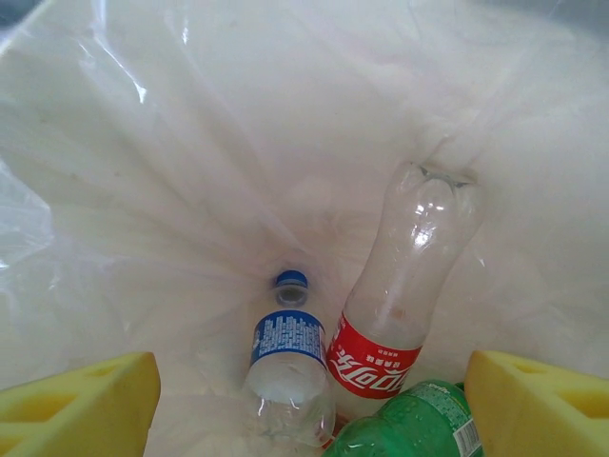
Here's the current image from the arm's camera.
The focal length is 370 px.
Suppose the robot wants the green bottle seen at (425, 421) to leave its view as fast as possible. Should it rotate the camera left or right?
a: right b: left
b
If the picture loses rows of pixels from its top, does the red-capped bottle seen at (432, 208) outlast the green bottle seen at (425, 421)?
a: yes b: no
b
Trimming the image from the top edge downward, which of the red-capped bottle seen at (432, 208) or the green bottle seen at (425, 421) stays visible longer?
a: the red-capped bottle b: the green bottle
b
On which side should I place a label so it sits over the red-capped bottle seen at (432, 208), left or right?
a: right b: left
a
